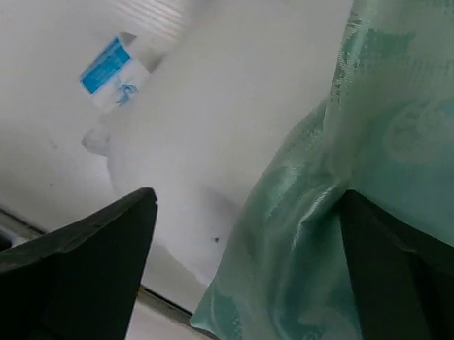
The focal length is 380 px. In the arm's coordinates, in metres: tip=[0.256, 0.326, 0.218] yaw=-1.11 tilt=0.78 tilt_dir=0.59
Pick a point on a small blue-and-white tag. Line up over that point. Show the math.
Small blue-and-white tag: at (112, 78)
Where the gripper would land: (283, 150)
Offset right in the image ≈ -0.122 m
Offset up in the image ≈ 0.058 m
Image right, in the arm's axes = (cos(yaw), sin(yaw)) = (cos(-1.11), sin(-1.11)) = (0.445, -0.896)
Image up, in the arm's axes = (-sin(yaw), cos(yaw)) = (0.896, 0.445)
Move = offset right × image right + offset up × image up = -0.122 × (0.445, -0.896) + 0.058 × (0.896, 0.445) = (-0.002, 0.135) m
New position = tip + move = (0.256, 0.326) + (-0.002, 0.135) = (0.254, 0.461) m
Distance to move = √((-0.002)² + 0.135²) = 0.135 m
Lined up before moving (within 0.02 m)? 0.135 ≥ 0.02, so no
